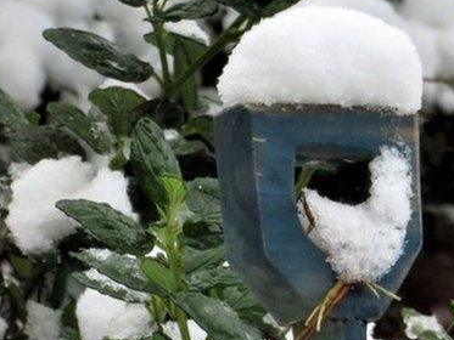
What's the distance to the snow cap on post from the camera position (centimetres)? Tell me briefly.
Its depth is about 63.6 cm.
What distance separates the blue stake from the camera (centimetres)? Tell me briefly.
I'd say 63.8 cm.
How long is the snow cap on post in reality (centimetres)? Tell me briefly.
Around 6.0 cm long.
